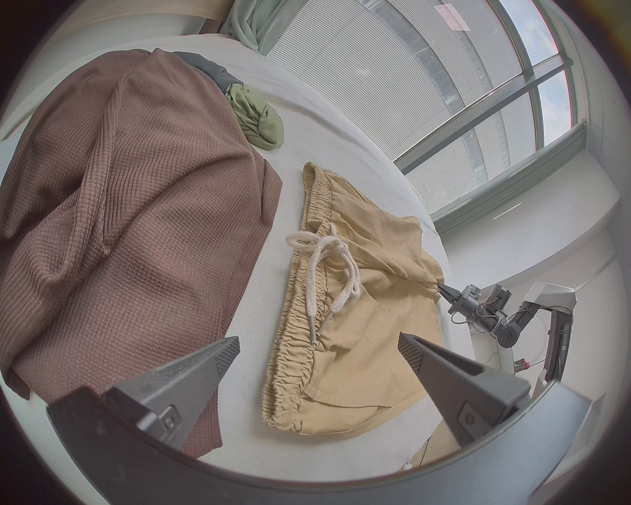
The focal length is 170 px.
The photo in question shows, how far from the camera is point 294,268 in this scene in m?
0.17

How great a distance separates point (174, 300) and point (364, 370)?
0.20 meters

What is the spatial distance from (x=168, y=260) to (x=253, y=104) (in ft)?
0.79

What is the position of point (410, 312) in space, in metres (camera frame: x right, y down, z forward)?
(0.191, 0.118, 0.300)

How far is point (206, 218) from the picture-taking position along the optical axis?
0.376 feet

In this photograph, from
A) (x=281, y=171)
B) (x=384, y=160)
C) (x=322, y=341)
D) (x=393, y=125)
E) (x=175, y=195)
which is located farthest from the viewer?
(x=393, y=125)

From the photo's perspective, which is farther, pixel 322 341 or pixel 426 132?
pixel 426 132

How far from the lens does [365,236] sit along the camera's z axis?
23.9 cm

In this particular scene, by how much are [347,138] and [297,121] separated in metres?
0.26

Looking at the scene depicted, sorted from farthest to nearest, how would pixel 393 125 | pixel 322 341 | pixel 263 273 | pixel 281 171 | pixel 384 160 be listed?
pixel 393 125 → pixel 384 160 → pixel 281 171 → pixel 263 273 → pixel 322 341

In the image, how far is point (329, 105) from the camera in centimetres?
69.2

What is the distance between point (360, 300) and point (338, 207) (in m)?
0.12

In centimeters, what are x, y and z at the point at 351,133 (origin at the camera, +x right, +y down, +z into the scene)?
(14.9, -48.2, 59.2)

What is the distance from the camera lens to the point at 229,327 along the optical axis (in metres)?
0.12

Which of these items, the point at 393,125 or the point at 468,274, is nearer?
the point at 393,125

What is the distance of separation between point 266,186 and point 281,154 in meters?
0.10

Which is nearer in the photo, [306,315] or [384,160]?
[306,315]

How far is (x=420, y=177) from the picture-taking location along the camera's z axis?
130.9 centimetres

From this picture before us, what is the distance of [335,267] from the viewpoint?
0.17 m

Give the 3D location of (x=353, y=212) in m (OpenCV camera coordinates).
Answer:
(0.053, -0.057, 0.230)

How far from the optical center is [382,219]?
29.6 cm

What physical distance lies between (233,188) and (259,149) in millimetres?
129

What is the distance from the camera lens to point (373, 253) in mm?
228
